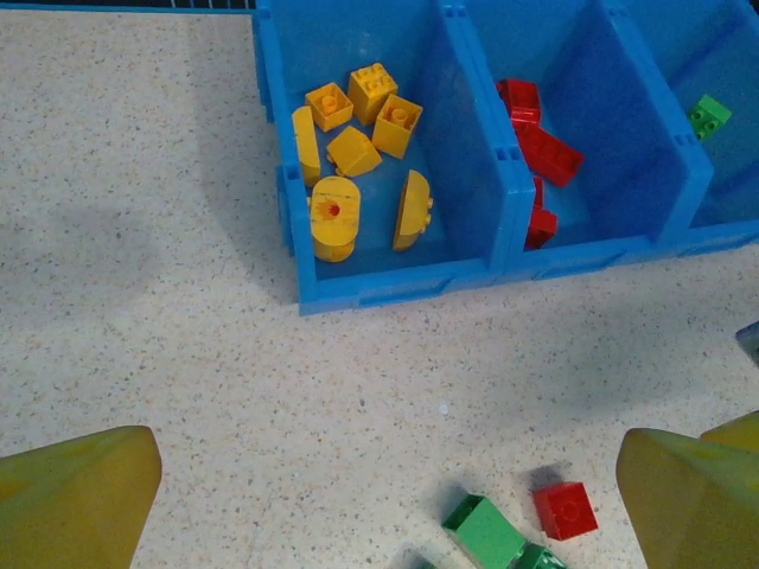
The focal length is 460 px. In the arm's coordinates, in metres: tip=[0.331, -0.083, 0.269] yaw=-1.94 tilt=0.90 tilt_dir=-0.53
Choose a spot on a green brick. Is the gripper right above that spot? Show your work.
Green brick: at (491, 542)
Spot straight below the gripper: (315, 475)
Gap right in the picture ≈ 0.116 m
Gap up in the picture ≈ -0.041 m
Picture right, in the arm's axes = (cos(yaw), sin(yaw)) = (cos(-1.94), sin(-1.94)) = (-0.361, -0.933)
Picture up, in the arm's axes = (-sin(yaw), cos(yaw)) = (0.933, -0.361)
Move = gap right × picture right + gap up × picture up = 0.116 × (-0.361, -0.933) + (-0.041) × (0.933, -0.361) = (-0.080, -0.093) m
New position = tip + move = (0.331, -0.083) + (-0.080, -0.093) = (0.251, -0.176) m
Distance to move = √((-0.080)² + (-0.093)²) = 0.123 m
Lined up (within 0.02 m)? 0.123 ≥ 0.02, so no
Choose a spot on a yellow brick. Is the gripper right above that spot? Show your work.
Yellow brick: at (370, 88)
Spot straight below the gripper: (315, 475)
Gap right in the picture ≈ 0.026 m
Gap up in the picture ≈ 0.313 m
Picture right, in the arm's axes = (cos(yaw), sin(yaw)) = (cos(-1.94), sin(-1.94)) = (-0.361, -0.933)
Picture up, in the arm's axes = (-sin(yaw), cos(yaw)) = (0.933, -0.361)
Move = gap right × picture right + gap up × picture up = 0.026 × (-0.361, -0.933) + 0.313 × (0.933, -0.361) = (0.283, -0.137) m
New position = tip + move = (0.331, -0.083) + (0.283, -0.137) = (0.614, -0.220) m
Distance to move = √(0.283² + (-0.137)²) = 0.314 m
Lined up (within 0.02 m)? 0.314 ≥ 0.02, so no
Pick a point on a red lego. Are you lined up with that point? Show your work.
Red lego: at (565, 512)
Spot straight below the gripper: (315, 475)
Gap right in the picture ≈ 0.176 m
Gap up in the picture ≈ -0.024 m
Picture right, in the arm's axes = (cos(yaw), sin(yaw)) = (cos(-1.94), sin(-1.94)) = (-0.361, -0.933)
Picture up, in the arm's axes = (-sin(yaw), cos(yaw)) = (0.933, -0.361)
Move = gap right × picture right + gap up × picture up = 0.176 × (-0.361, -0.933) + (-0.024) × (0.933, -0.361) = (-0.086, -0.156) m
New position = tip + move = (0.331, -0.083) + (-0.086, -0.156) = (0.245, -0.239) m
Distance to move = √((-0.086)² + (-0.156)²) = 0.178 m
Lined up (within 0.02 m)? 0.178 ≥ 0.02, so no
